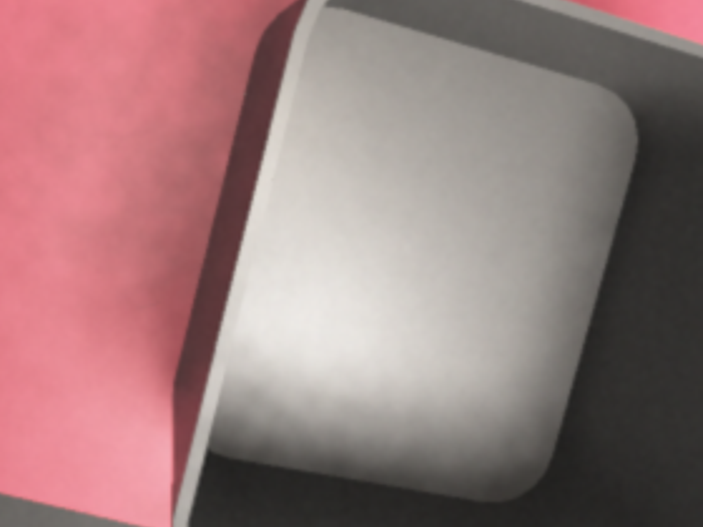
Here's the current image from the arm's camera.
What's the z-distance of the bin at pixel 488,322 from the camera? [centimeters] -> About 27 centimeters.
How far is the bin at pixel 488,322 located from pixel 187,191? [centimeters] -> It comes to 8 centimeters.
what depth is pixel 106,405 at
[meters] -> 0.26 meters from the camera.
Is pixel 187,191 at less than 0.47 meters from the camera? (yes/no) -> yes
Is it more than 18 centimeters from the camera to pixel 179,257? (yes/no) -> yes
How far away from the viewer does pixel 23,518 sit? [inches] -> That's 10 inches.
